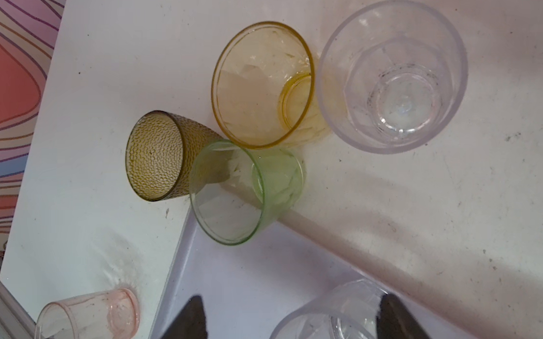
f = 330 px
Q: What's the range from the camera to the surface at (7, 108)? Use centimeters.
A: About 55.3 centimeters.
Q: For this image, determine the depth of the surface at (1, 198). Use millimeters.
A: About 602 millimeters.
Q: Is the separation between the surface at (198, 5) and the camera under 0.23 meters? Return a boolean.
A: False
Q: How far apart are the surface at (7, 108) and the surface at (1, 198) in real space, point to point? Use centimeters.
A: About 15.1 centimeters.
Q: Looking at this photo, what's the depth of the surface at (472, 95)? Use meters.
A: About 0.234 meters.
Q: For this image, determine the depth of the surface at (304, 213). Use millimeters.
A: About 303 millimeters.
